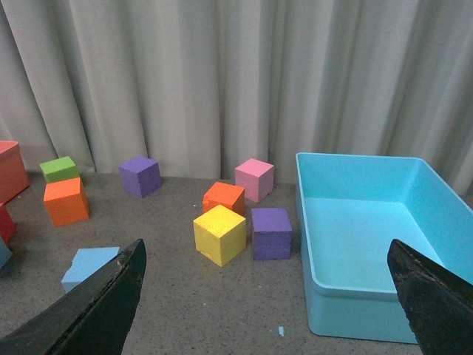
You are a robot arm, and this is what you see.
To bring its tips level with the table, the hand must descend 28 centimetres.
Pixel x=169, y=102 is 18 centimetres above the table.
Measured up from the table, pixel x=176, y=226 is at 0 centimetres.
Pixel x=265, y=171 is 6 centimetres above the table.
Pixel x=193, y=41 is 29 centimetres above the table.
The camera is 35 centimetres above the table.
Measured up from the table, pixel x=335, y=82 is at 21 centimetres.
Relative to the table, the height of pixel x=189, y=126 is 13 centimetres.
